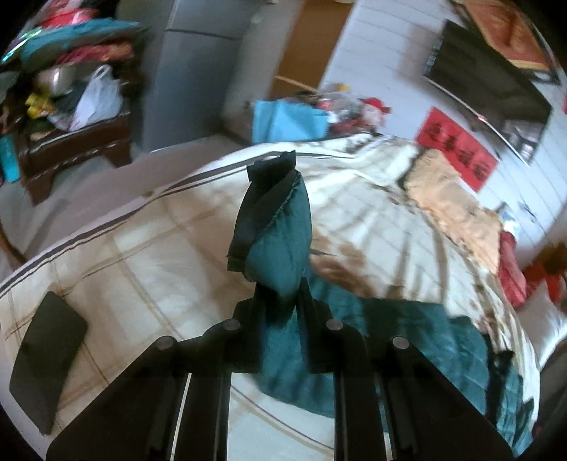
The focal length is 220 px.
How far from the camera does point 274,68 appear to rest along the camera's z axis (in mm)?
1195

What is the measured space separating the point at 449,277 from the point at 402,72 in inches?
42.97

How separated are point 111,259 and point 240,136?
63.50 inches

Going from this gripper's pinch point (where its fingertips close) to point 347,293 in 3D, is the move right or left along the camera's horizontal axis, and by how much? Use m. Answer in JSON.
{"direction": "right", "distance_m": 0.081}

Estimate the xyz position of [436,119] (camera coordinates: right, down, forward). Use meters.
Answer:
(0.838, -0.607, 0.834)

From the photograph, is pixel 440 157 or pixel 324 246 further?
pixel 440 157

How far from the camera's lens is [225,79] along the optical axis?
1157 mm

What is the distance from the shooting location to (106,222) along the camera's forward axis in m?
0.231

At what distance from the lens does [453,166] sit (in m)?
0.882

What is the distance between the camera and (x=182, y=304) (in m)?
0.206

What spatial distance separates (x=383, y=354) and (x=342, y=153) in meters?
0.702

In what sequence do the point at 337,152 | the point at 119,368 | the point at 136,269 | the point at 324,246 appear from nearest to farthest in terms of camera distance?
the point at 119,368 < the point at 136,269 < the point at 324,246 < the point at 337,152

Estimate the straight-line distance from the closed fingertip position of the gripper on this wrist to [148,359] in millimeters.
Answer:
89

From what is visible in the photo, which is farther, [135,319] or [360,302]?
[360,302]

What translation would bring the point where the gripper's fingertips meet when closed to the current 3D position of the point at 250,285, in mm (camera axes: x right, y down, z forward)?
(-35, 29, 122)

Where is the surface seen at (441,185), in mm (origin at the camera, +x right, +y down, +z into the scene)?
(713, -205, 761)

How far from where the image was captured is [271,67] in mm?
1197

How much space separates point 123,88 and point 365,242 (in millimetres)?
1224

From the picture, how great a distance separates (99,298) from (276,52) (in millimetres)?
1619

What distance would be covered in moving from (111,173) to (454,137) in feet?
6.253

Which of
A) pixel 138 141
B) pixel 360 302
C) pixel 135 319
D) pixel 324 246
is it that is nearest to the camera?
pixel 135 319

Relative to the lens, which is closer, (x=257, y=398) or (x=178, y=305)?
(x=257, y=398)

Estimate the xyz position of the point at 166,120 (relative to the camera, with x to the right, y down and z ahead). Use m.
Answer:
(-0.672, -0.659, 1.040)

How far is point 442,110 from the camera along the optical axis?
30.96 inches

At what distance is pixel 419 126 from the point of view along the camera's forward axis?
2.982ft

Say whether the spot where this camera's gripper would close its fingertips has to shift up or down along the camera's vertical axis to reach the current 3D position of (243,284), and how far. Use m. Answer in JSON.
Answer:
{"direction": "down", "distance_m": 0.027}

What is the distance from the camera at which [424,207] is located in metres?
0.772
